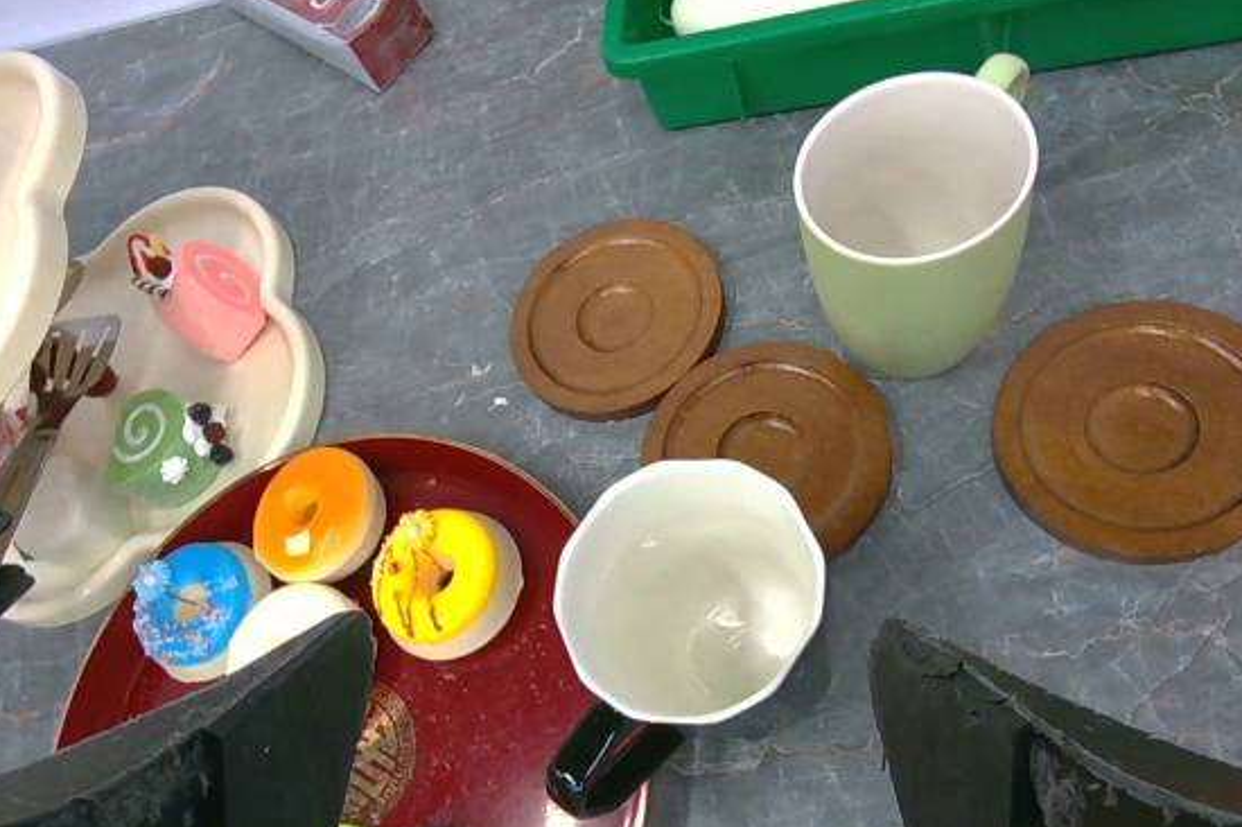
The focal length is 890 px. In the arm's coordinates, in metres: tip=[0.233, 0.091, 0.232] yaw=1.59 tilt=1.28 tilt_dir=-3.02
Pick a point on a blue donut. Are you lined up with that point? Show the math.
Blue donut: pixel (197, 590)
Where the gripper would land if lowered straight down: (793, 778)
Gap right in the image ≈ -0.273 m
Gap up in the image ≈ 0.095 m
Image right, in the arm's axes = (cos(yaw), sin(yaw)) = (cos(1.59), sin(1.59)) = (-0.019, 1.000)
Image up, in the arm's axes = (-sin(yaw), cos(yaw)) = (-1.000, -0.019)
Move = gap right * image right + gap up * image up = -0.273 * (-0.019, 1.000) + 0.095 * (-1.000, -0.019) = (-0.090, -0.275) m
New position = tip + move = (0.233, 0.091) + (-0.090, -0.275) = (0.143, -0.184) m
Distance to move = sqrt((-0.090)^2 + (-0.275)^2) = 0.289 m
Lined up (within 0.02 m)? 0.289 >= 0.02, so no
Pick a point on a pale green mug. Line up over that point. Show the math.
Pale green mug: pixel (915, 172)
Where the gripper would land if lowered straight down: (793, 778)
Gap right in the image ≈ 0.075 m
Gap up in the image ≈ 0.225 m
Image right, in the arm's axes = (cos(yaw), sin(yaw)) = (cos(1.59), sin(1.59)) = (-0.019, 1.000)
Image up, in the arm's axes = (-sin(yaw), cos(yaw)) = (-1.000, -0.019)
Move = gap right * image right + gap up * image up = 0.075 * (-0.019, 1.000) + 0.225 * (-1.000, -0.019) = (-0.226, 0.071) m
New position = tip + move = (0.233, 0.091) + (-0.226, 0.071) = (0.007, 0.162) m
Distance to move = sqrt((-0.226)^2 + 0.071^2) = 0.237 m
Lined up before moving (within 0.02 m)? 0.237 >= 0.02, so no
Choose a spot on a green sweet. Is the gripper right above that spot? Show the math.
Green sweet: pixel (152, 466)
Where the gripper would land if lowered straight down: (793, 778)
Gap right in the image ≈ -0.312 m
Gap up in the image ≈ 0.165 m
Image right, in the arm's axes = (cos(yaw), sin(yaw)) = (cos(1.59), sin(1.59)) = (-0.019, 1.000)
Image up, in the arm's axes = (-sin(yaw), cos(yaw)) = (-1.000, -0.019)
Move = gap right * image right + gap up * image up = -0.312 * (-0.019, 1.000) + 0.165 * (-1.000, -0.019) = (-0.159, -0.315) m
New position = tip + move = (0.233, 0.091) + (-0.159, -0.315) = (0.074, -0.224) m
Distance to move = sqrt((-0.159)^2 + (-0.315)^2) = 0.353 m
Lined up (within 0.02 m)? 0.353 >= 0.02, so no
